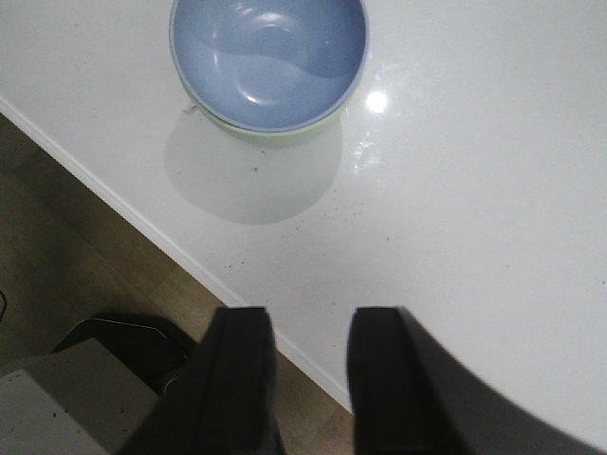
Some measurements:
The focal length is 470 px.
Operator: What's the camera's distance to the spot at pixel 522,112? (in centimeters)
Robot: about 38.8 cm
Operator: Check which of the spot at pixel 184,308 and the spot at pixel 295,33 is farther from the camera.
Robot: the spot at pixel 184,308
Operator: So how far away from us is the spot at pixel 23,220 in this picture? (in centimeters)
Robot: about 111.0 cm
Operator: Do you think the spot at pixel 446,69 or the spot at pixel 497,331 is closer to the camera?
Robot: the spot at pixel 497,331
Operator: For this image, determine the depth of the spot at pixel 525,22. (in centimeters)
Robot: about 41.7 cm
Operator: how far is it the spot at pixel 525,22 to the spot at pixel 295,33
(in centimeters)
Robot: about 20.8 cm
